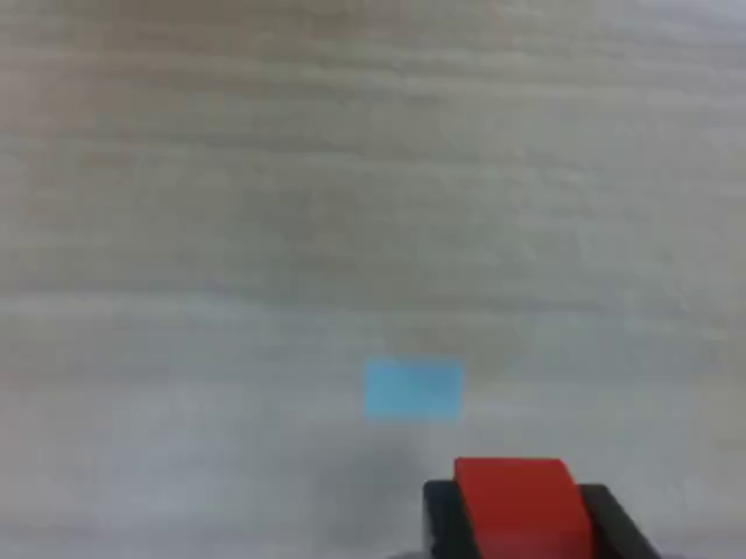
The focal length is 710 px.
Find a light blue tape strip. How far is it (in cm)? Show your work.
Position in the image: (405, 389)
Edges: (365, 388), (462, 388)
Apparent size = 462 − 365 = 97 px
True size ≈ 2.7 cm
Depth = focal length × true size ÷ apparent size = 710 × 2.7 ÷ 97 = 19.8 cm
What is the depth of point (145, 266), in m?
0.180
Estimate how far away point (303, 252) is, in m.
0.181
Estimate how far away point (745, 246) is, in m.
0.186
